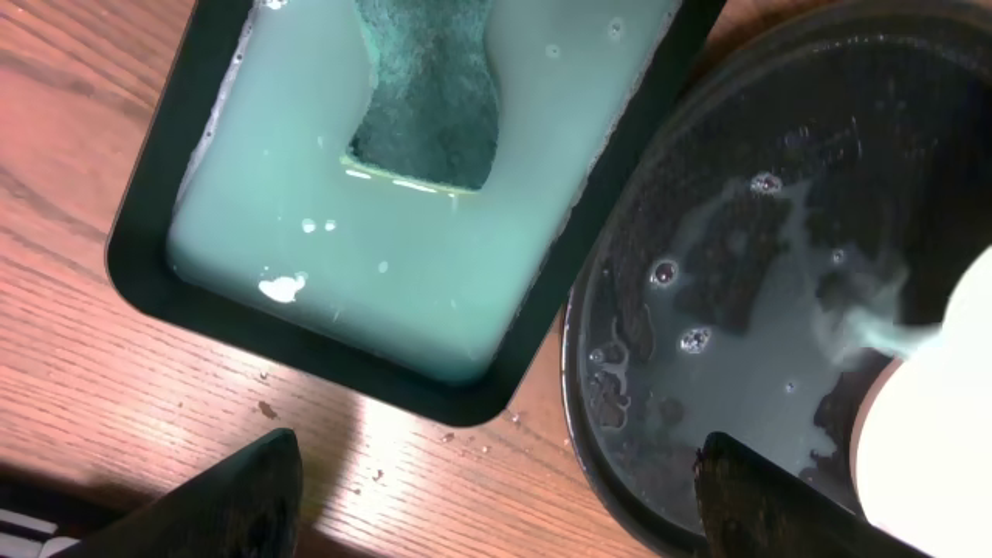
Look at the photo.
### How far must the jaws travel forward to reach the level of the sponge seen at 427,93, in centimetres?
17.2 centimetres

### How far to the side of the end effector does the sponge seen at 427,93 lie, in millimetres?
left: 32 millimetres

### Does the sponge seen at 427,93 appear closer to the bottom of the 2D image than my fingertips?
no

